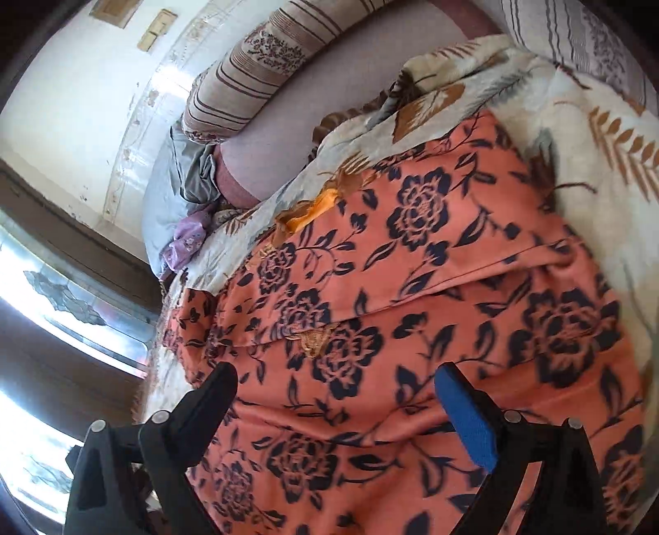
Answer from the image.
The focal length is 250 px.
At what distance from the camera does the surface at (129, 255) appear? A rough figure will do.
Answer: Approx. 103 centimetres
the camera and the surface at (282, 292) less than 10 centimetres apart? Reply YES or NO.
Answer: NO
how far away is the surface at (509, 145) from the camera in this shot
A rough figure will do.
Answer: Approx. 14 centimetres
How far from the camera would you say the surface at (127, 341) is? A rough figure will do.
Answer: Approx. 92 centimetres
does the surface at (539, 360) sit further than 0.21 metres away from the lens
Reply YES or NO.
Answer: NO
